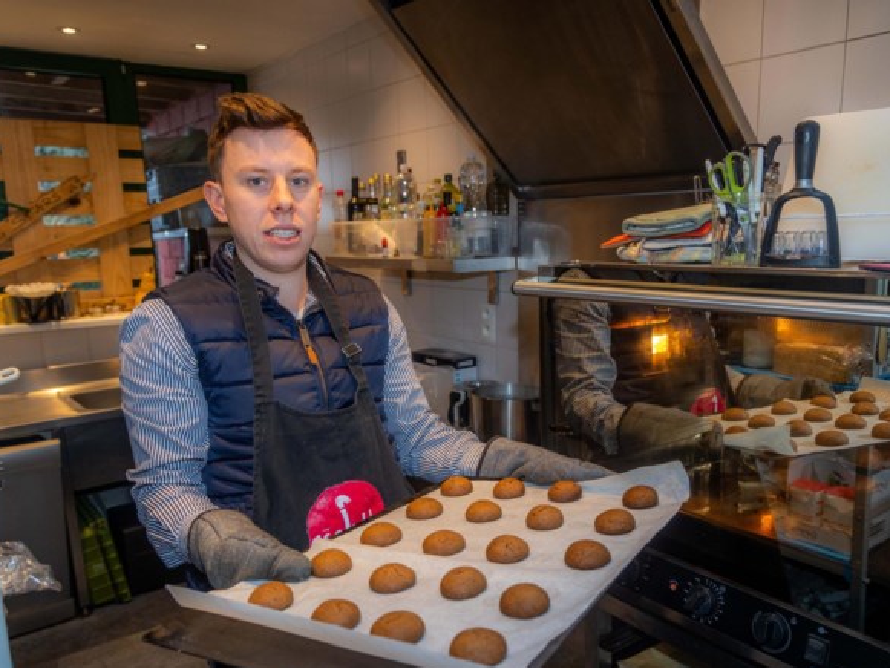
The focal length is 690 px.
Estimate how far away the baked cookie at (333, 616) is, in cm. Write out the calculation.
Opposite edges: (314, 610), (360, 621)
True span ≈ 6.0 cm
Span in the image = √((360 - 314)² + (621 - 610)²) = 47 px
Distance = focal length × true span / span in the image = 690 × 6.0 / 47 = 88.1 cm
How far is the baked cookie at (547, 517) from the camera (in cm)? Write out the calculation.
Opposite edges: (525, 519), (564, 519)
True span ≈ 6.0 cm
Span in the image = 564 - 525 = 39 px
Distance = focal length × true span / span in the image = 690 × 6.0 / 39 = 106.2 cm
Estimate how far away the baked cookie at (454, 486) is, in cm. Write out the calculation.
Opposite edges: (438, 487), (473, 485)
True span ≈ 6.2 cm
Span in the image = √((473 - 438)² + (487 - 485)²) = 35 px
Distance = focal length × true span / span in the image = 690 × 6.2 / 35 = 122.2 cm
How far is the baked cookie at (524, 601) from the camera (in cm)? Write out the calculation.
Opposite edges: (499, 601), (550, 601)
True span ≈ 6.5 cm
Span in the image = 550 - 499 = 51 px
Distance = focal length × true span / span in the image = 690 × 6.5 / 51 = 87.9 cm
